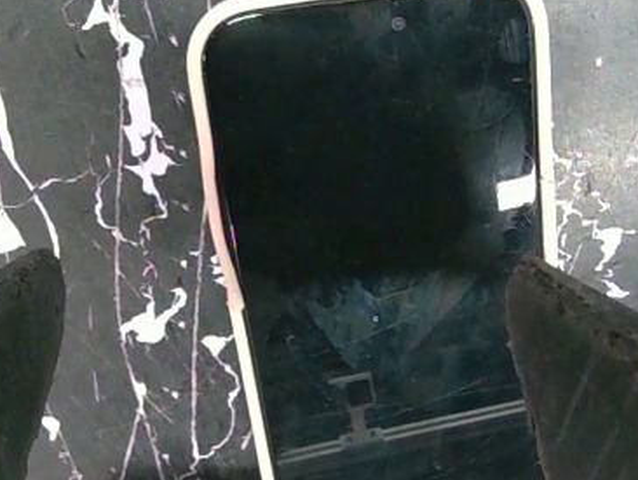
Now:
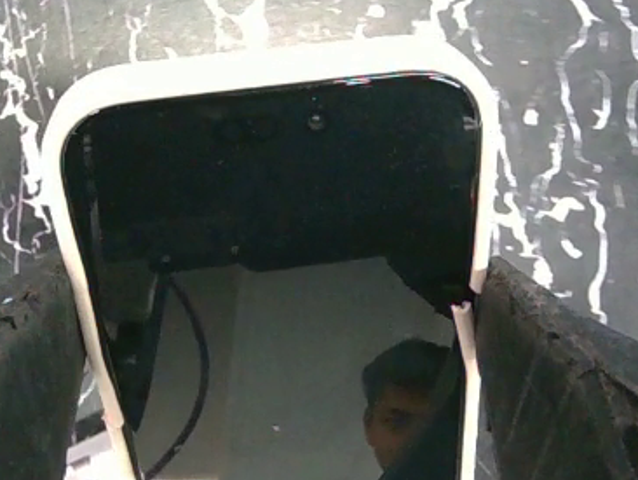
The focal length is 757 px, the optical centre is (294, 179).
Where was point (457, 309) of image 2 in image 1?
moved
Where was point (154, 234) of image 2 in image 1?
moved
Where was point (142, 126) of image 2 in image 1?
moved
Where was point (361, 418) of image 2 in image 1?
out of view
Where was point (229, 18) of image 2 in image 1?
out of view
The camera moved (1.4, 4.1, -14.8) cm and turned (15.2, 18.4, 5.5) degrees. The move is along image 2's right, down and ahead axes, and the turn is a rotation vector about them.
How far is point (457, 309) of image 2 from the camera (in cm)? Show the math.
Match in image 1: it moved, so can't triangulate
Estimated depth: about 14.4 cm
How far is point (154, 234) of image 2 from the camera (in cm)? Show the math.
Match in image 1: it moved, so can't triangulate
Estimated depth: about 13.3 cm
